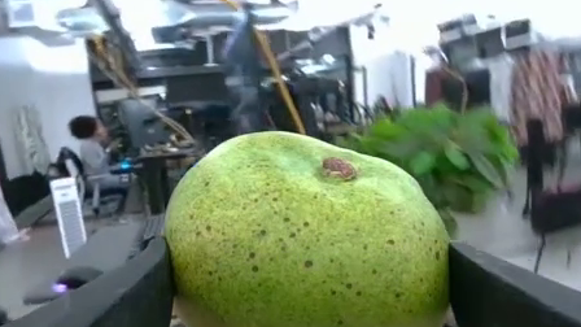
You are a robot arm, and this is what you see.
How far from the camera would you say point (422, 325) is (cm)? 9.3 cm
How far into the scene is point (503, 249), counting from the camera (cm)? 332.0 cm
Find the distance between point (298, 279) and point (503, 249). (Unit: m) 3.705 m
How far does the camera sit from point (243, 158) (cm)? 10.3 cm
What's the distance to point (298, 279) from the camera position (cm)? 8.6 cm
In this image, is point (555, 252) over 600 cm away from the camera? no
